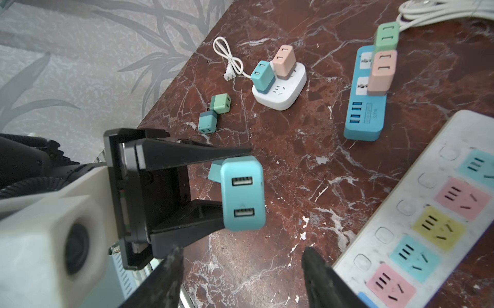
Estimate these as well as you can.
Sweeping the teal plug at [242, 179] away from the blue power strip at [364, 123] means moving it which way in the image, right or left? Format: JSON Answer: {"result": "left"}
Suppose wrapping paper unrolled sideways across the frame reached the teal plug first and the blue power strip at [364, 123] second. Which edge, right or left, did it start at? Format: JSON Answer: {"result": "left"}
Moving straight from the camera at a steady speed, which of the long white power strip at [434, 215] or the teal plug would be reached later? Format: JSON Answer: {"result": "the long white power strip"}
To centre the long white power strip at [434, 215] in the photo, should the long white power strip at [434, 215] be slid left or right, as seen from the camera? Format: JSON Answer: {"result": "left"}
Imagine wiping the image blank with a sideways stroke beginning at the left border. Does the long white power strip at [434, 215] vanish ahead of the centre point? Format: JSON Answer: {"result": "no"}
